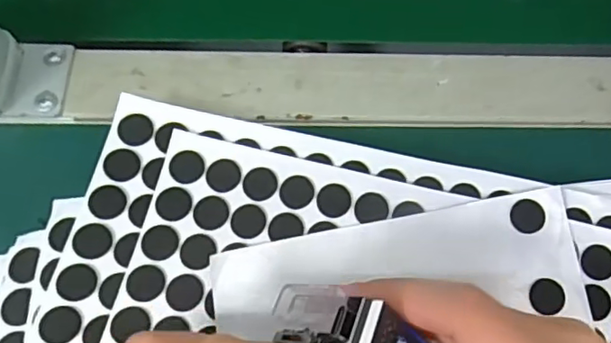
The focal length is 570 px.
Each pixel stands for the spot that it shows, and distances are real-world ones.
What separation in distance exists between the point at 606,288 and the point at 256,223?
0.151 metres

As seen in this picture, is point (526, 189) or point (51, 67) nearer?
point (526, 189)

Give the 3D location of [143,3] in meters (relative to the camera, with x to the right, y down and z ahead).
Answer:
(-0.213, -0.228, 0.798)

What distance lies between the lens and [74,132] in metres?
0.301

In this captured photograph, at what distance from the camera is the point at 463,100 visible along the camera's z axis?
282 mm

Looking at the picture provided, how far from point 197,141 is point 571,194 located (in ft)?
0.555

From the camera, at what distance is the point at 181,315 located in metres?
0.247

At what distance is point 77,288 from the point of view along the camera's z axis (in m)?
0.252

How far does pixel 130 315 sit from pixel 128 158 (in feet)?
0.219

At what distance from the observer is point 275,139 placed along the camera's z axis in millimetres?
266

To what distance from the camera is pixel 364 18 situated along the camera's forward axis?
2.790 feet

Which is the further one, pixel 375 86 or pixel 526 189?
pixel 375 86

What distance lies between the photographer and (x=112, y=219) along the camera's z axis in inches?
10.22

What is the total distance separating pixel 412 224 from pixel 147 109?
131mm

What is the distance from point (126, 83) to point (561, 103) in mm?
223

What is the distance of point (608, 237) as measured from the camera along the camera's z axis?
0.765 feet

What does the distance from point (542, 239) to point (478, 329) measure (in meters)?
0.090

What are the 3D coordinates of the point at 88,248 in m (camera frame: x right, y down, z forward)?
(-0.088, 0.031, 0.256)

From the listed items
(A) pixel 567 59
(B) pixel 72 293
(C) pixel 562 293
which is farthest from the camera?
(A) pixel 567 59

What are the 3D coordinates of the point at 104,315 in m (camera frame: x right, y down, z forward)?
(-0.079, 0.057, 0.250)

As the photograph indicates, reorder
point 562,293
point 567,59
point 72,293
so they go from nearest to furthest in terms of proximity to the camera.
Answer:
point 562,293 < point 72,293 < point 567,59

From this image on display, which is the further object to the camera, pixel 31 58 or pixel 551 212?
pixel 31 58

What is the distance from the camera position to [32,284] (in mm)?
258
